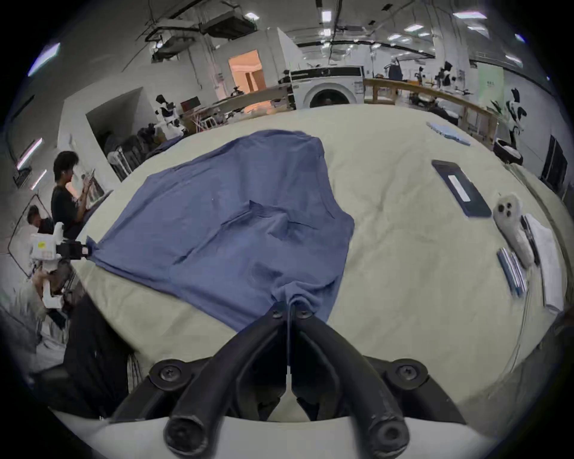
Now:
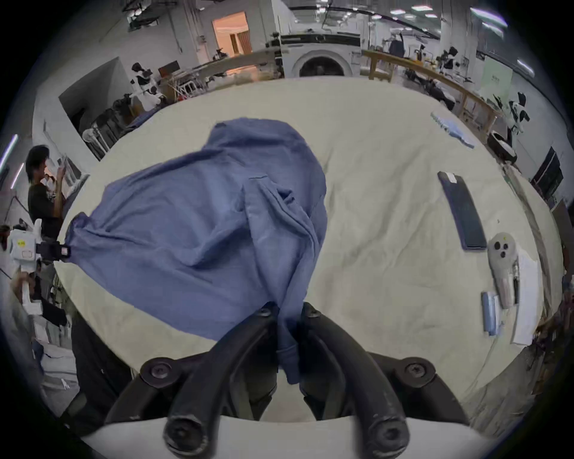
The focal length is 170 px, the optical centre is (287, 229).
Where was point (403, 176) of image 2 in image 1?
[398, 165]
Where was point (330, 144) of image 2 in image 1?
[334, 150]
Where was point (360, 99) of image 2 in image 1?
[361, 119]
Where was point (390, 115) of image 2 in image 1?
[387, 127]
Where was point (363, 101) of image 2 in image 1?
[364, 120]
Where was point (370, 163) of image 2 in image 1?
[368, 159]
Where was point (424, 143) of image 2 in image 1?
[417, 143]
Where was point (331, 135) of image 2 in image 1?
[335, 144]
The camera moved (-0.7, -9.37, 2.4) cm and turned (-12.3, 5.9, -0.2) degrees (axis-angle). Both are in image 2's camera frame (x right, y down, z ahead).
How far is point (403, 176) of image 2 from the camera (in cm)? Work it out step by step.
Match in image 1: (398, 165)
Lens distortion: too large to triangulate
Depth ≈ 24.3 cm
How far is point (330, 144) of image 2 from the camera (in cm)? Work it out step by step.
Match in image 1: (334, 150)
Lens distortion: too large to triangulate
Depth ≈ 29.8 cm
